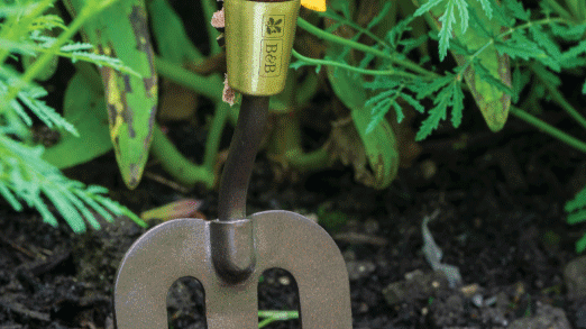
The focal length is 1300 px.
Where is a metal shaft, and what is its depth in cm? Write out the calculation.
Pixel: (241, 157)
Endpoints: (227, 221), (257, 96)
Apparent size = √((257 - 227)² + (221 - 96)²) = 129 px
Actual size ≈ 4.3 cm
Depth = focal length × actual size / apparent size = 1300 × 4.3 / 129 = 43.3 cm
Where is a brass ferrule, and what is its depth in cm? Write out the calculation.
Pixel: (258, 44)
Endpoints: (255, 94), (262, 1)
Apparent size = √((262 - 255)² + (94 - 1)²) = 93 px
Actual size ≈ 2.9 cm
Depth = focal length × actual size / apparent size = 1300 × 2.9 / 93 = 40.5 cm
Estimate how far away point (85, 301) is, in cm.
50.1
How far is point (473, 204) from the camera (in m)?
0.620
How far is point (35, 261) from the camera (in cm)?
52.6
